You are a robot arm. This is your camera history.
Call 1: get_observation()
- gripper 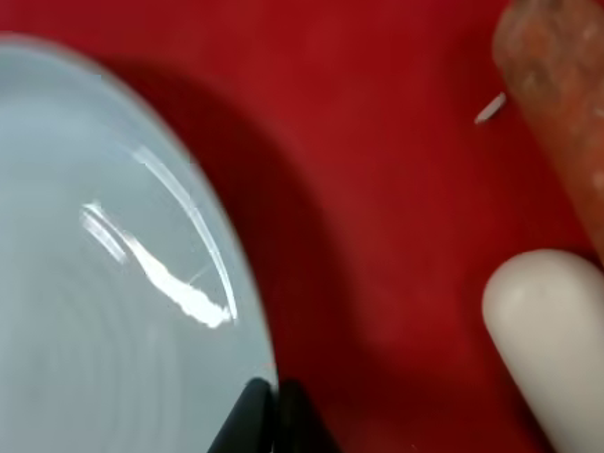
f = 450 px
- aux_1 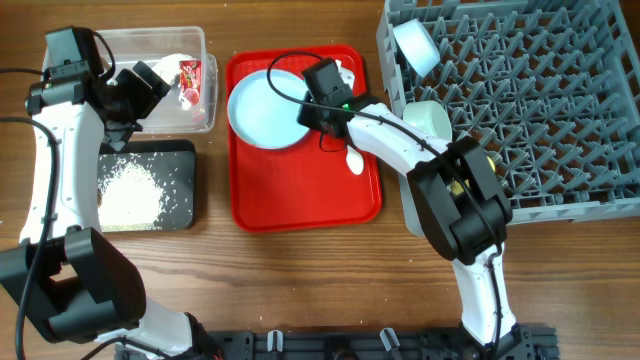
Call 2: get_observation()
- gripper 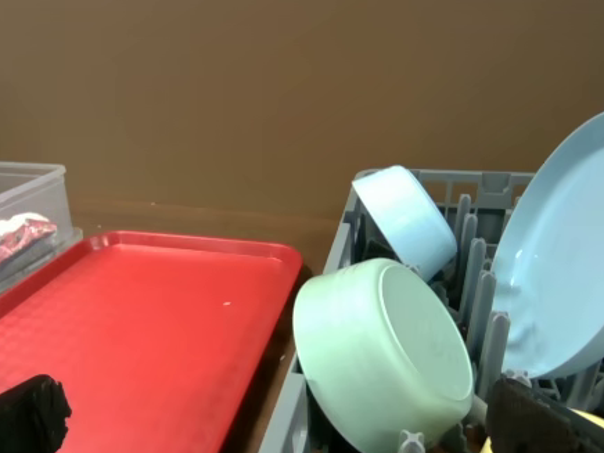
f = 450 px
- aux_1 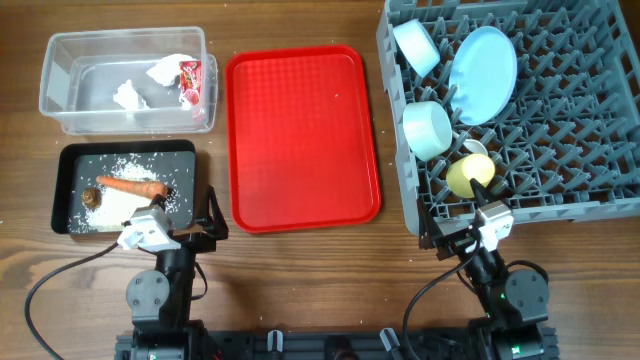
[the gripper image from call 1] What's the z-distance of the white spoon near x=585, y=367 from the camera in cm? 8.0 cm
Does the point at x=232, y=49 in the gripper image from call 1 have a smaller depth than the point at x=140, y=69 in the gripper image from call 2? yes
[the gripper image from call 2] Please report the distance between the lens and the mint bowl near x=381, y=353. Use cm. 22.0 cm
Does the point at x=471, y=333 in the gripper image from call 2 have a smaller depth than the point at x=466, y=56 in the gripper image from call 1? no
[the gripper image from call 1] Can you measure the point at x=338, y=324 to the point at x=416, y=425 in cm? 2.7 cm
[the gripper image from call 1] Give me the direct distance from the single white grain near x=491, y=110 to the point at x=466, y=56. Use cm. 1.2 cm
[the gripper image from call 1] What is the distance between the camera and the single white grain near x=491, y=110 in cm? 9.3 cm
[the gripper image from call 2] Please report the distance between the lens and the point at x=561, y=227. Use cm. 35.6 cm
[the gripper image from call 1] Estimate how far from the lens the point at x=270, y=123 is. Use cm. 10.9 cm
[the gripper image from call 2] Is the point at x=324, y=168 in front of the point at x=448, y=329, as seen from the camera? no
